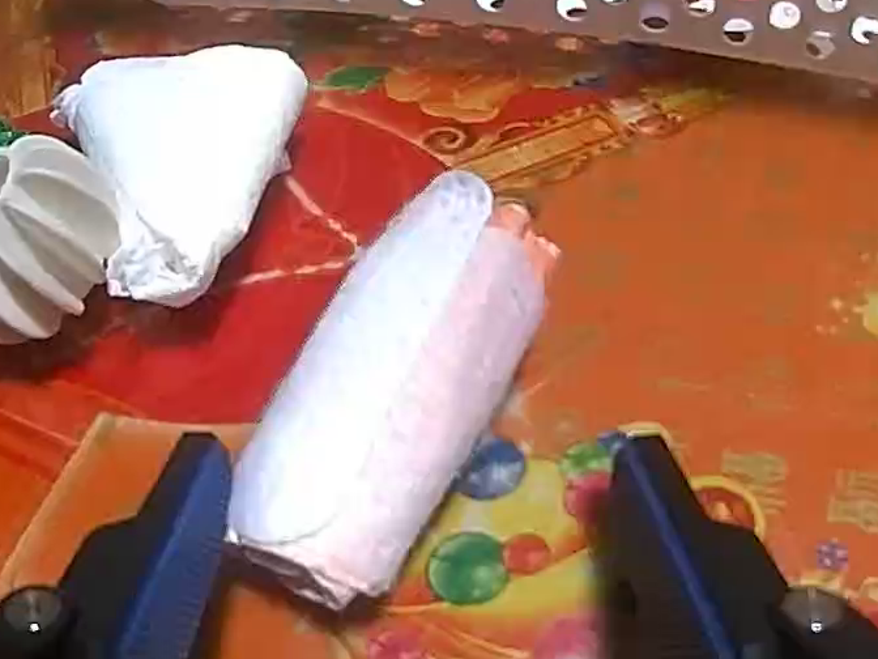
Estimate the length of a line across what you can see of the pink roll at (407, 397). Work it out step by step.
Actual size: about 3.2 cm
Edges: (308, 337), (479, 442)
Size in the image = sqrt((479 - 308)^2 + (442 - 337)^2) = 201 px
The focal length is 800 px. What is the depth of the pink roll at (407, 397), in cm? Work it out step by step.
Distance = focal length * actual size / size in the image = 800 * 3.2 / 201 = 12.7 cm
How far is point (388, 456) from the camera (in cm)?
11.4
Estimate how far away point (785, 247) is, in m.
0.170
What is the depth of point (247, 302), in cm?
17.4
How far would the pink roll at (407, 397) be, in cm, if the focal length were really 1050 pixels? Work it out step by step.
Distance = focal length * actual size / size in the image = 1050 * 3.2 / 201 = 16.7 cm
